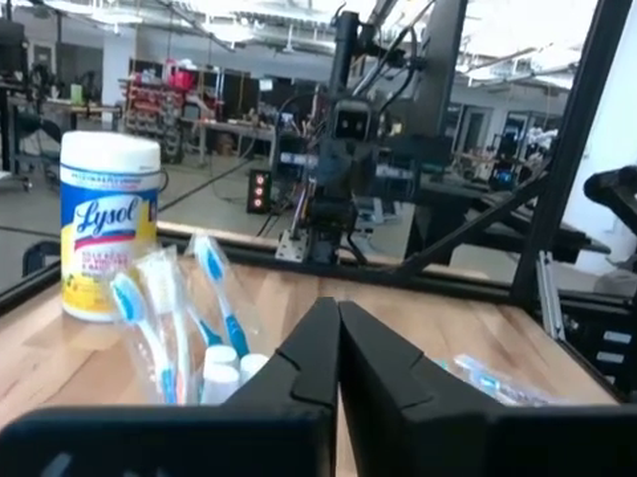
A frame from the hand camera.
Along the viewing direction, how far away is point <76, 232>?
47.9 cm.

What depth does the camera see point <69, 342> at?
46.5 cm.

Tell which is farther away: point <82, 200> or point <296, 135>.
Point <296, 135>.

Q: distance between point <76, 232> and point <296, 135>?
29.2 cm.

Of point <331, 104> and point <515, 309>, which has the smaller depth?
Point <331, 104>.

